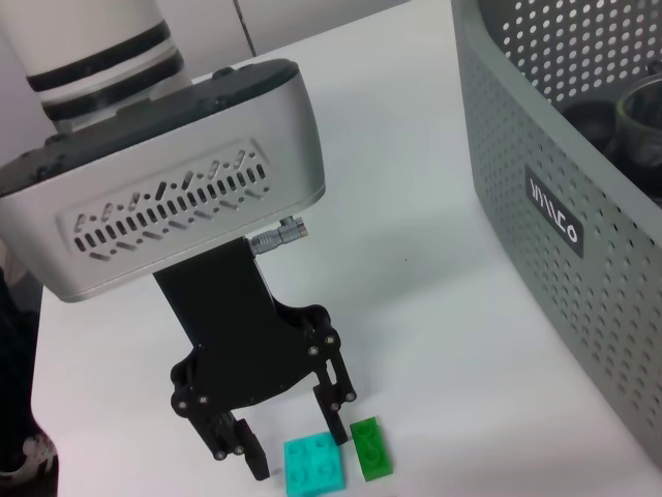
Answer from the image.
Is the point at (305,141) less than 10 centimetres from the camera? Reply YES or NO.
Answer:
NO.
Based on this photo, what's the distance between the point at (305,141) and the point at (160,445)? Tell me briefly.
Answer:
Close to 25.7 centimetres.
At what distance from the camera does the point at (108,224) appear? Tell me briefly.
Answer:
Roughly 20.6 centimetres from the viewpoint.
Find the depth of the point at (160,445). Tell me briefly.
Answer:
It's 39.0 centimetres away.
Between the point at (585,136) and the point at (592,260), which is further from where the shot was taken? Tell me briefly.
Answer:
It's the point at (585,136).
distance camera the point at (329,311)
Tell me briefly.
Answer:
Close to 43.1 centimetres.
